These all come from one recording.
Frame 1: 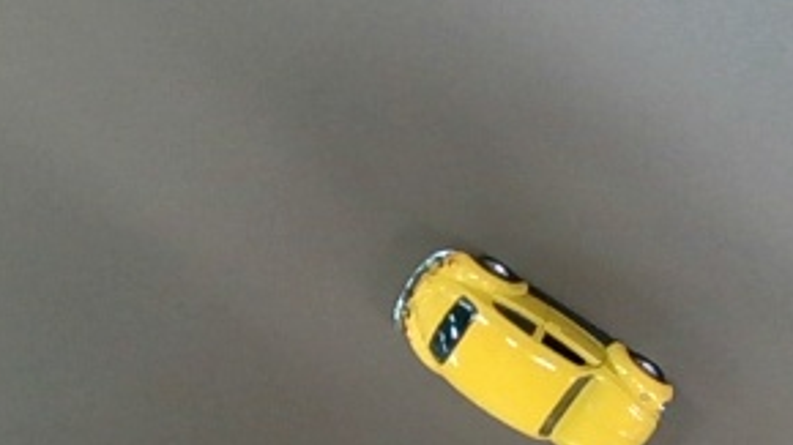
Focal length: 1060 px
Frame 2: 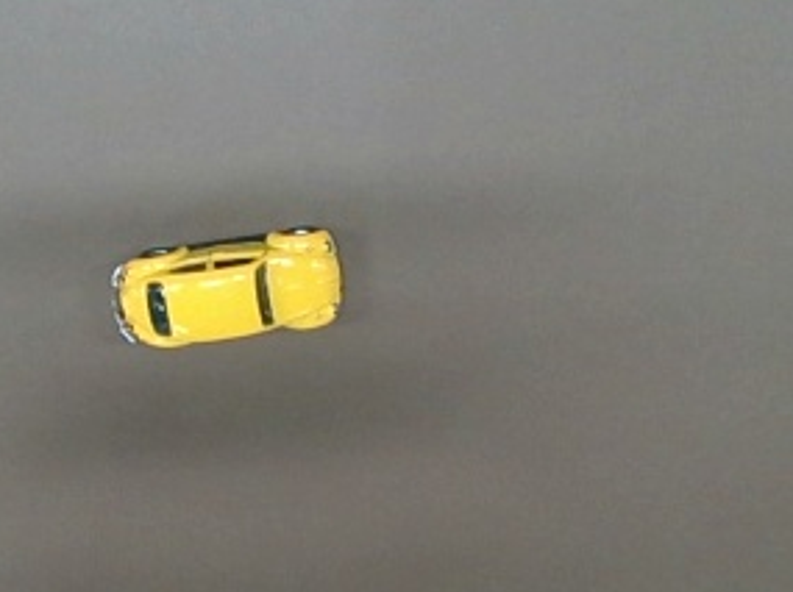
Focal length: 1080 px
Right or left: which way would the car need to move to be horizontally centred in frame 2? right
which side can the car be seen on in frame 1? right
